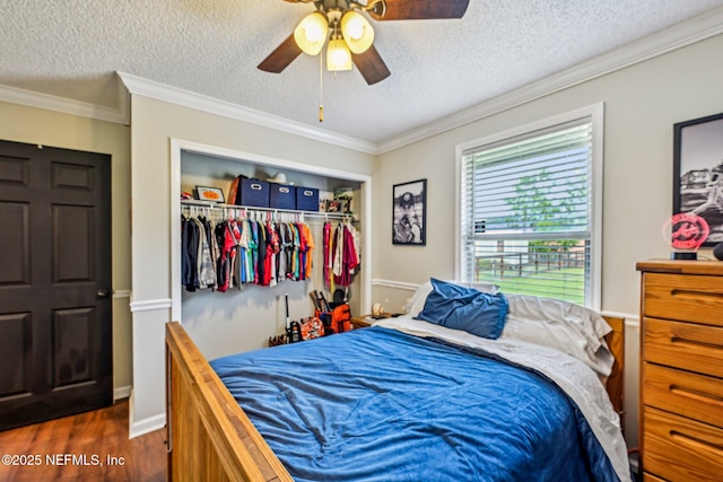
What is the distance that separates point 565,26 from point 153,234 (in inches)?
120

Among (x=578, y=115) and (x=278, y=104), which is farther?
(x=278, y=104)

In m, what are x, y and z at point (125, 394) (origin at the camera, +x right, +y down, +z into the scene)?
(-2.17, 1.42, 2.85)

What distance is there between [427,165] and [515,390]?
7.77 ft

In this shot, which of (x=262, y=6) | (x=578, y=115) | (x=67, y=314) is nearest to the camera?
(x=262, y=6)

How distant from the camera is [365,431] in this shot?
3.58 feet

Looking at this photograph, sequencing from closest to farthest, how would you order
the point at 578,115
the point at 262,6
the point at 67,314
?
the point at 262,6
the point at 578,115
the point at 67,314

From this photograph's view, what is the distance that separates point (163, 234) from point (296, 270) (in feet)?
4.23

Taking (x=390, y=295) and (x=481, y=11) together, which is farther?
(x=390, y=295)

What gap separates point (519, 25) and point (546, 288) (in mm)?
1765

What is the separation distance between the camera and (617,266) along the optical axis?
198 cm

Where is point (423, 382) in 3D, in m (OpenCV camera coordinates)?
(0.29, 0.67, 1.46)

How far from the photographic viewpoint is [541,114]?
2.37 meters

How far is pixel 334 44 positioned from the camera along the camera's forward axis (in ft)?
5.03

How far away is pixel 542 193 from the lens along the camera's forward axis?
2379 millimetres

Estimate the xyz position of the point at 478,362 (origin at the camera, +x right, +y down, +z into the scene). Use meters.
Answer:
(0.63, 0.66, 1.67)

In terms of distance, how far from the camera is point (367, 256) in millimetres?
3791

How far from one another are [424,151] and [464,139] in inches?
19.5

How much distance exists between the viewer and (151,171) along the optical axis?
2373 mm

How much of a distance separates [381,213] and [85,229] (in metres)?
2.86

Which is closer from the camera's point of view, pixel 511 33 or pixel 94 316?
pixel 511 33

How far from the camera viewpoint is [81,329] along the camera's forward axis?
2613 millimetres

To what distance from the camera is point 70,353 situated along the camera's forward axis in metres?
2.57
